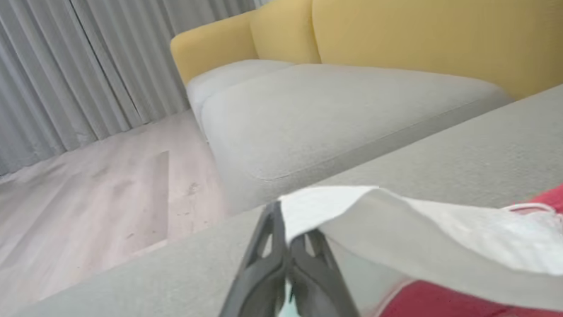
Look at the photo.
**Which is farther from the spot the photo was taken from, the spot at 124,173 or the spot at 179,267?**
spot at 124,173

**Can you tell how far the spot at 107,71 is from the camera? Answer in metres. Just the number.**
3.32

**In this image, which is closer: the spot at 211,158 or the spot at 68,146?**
spot at 211,158

